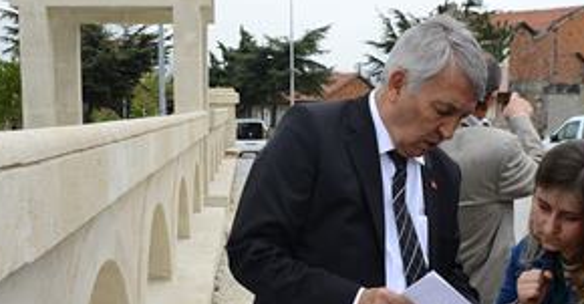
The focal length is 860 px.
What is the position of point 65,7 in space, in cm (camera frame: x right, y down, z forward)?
(-338, -215, 1290)

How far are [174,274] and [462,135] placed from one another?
4616mm

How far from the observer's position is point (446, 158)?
278 centimetres

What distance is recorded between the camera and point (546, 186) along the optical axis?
101 inches

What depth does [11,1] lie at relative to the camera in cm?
1283

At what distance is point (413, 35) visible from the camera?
7.81 feet

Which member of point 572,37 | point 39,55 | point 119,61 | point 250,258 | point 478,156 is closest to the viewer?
point 250,258

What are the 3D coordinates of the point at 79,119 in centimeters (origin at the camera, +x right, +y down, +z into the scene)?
(-370, -56, 1492)

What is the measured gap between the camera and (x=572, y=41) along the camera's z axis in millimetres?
45402

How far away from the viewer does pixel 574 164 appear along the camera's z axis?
2.52 metres

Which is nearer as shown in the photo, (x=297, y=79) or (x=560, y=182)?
(x=560, y=182)

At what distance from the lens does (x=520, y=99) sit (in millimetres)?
4736

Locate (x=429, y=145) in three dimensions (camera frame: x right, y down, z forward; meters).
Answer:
(0.38, -0.01, 2.43)

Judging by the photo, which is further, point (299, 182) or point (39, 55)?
point (39, 55)

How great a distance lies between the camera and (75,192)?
99.3 inches

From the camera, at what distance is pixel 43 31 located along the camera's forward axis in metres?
13.0

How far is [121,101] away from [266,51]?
1601cm

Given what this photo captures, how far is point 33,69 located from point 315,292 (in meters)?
11.7

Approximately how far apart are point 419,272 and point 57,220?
1.02 meters

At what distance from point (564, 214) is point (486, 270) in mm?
1154

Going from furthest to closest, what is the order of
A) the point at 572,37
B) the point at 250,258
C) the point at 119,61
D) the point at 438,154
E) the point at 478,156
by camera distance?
1. the point at 572,37
2. the point at 119,61
3. the point at 478,156
4. the point at 438,154
5. the point at 250,258

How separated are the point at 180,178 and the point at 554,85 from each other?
3586 centimetres

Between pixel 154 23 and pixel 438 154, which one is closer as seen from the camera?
pixel 438 154
